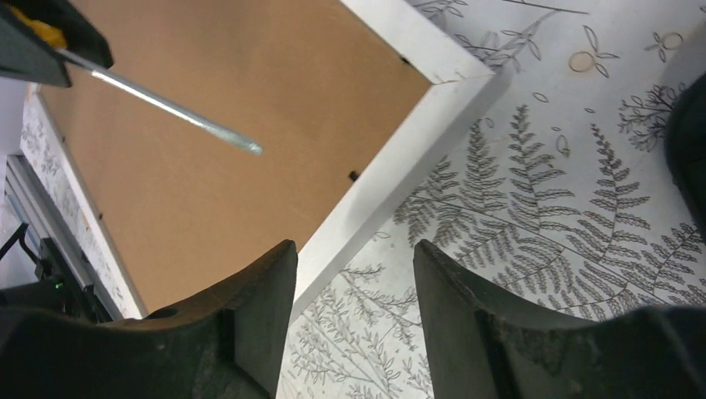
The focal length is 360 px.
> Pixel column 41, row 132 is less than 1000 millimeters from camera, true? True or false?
True.
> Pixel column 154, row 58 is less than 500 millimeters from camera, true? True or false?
True.
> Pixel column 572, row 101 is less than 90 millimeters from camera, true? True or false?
False.
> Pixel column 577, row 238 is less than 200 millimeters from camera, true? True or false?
True.
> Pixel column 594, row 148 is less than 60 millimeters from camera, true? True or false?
False.
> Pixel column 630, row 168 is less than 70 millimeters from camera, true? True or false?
False.
